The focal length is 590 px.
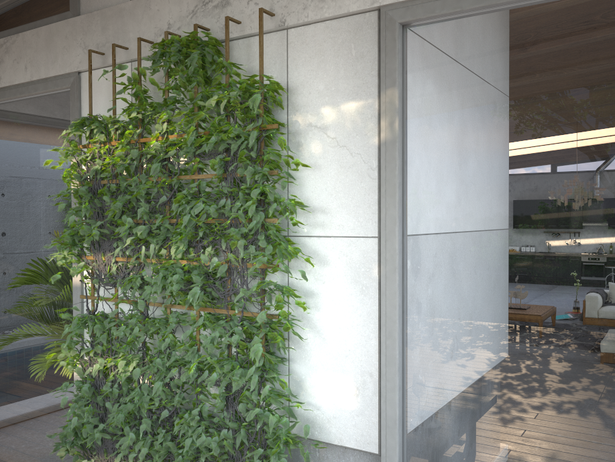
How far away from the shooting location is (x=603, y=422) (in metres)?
2.11

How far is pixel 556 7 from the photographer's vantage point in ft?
7.12

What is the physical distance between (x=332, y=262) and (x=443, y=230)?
532 mm

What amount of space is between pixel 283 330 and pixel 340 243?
47 cm

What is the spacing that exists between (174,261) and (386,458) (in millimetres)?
1345

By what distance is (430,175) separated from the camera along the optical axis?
2442 mm

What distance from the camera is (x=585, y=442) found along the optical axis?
7.03ft

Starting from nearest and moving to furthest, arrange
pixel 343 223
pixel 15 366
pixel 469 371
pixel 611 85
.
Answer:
pixel 611 85 < pixel 469 371 < pixel 343 223 < pixel 15 366

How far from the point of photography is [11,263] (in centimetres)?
406

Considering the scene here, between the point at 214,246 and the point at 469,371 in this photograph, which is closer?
the point at 469,371

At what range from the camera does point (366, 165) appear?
2576mm

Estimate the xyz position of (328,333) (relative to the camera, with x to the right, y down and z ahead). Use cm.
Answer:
(10, 46, 269)

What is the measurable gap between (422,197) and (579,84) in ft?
2.34

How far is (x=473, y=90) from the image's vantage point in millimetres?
2339

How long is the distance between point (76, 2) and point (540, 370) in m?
3.24

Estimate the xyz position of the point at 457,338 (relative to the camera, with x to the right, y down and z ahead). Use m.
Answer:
(0.60, 0.43, 2.39)

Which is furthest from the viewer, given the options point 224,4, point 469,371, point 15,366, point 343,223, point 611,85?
point 15,366

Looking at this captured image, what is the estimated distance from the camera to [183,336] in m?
2.92

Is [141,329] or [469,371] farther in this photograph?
[141,329]

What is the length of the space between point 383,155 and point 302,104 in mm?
496

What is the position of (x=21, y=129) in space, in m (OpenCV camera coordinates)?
(-1.90, -0.68, 3.97)

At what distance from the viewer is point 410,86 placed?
2482 mm

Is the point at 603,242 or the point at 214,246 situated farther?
the point at 214,246
